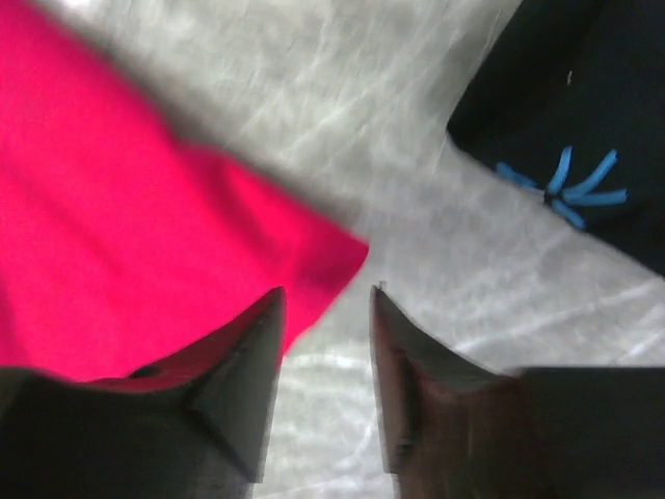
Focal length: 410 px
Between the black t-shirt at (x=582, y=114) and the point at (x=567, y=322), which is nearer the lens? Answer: black t-shirt at (x=582, y=114)
